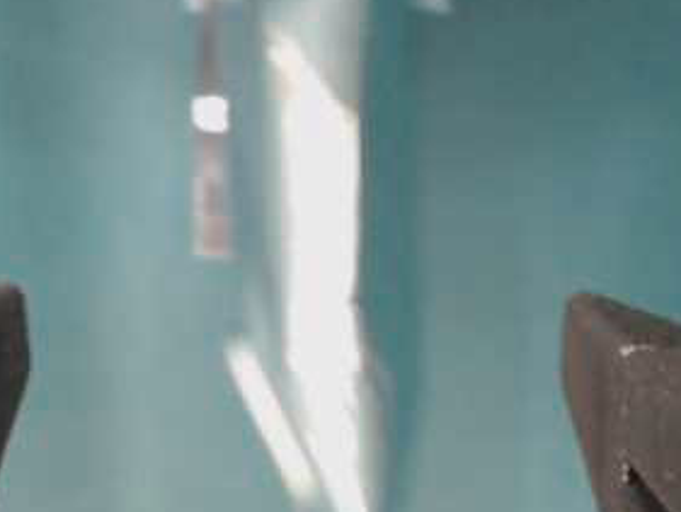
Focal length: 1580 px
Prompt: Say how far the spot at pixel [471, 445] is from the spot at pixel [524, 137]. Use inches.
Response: I'd say 2.9 in.

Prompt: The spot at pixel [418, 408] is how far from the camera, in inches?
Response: The depth is 14.2 in.

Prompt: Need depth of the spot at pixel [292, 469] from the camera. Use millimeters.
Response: Roughly 360 mm.

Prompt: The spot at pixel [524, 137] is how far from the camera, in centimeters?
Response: It's roughly 34.1 cm from the lens.

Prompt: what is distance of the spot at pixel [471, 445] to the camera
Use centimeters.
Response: Somewhere near 36.5 cm.

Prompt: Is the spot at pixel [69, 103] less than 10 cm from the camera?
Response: no

